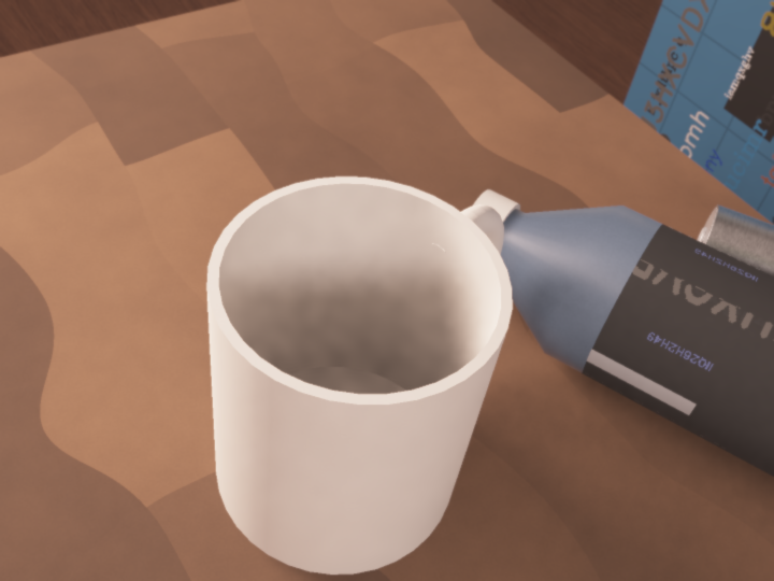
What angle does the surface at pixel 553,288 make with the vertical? 24 deg
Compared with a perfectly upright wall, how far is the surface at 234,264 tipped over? 0 deg
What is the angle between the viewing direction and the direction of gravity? 42 deg
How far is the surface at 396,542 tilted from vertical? 0 deg
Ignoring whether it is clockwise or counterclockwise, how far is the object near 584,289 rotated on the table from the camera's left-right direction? 32 deg
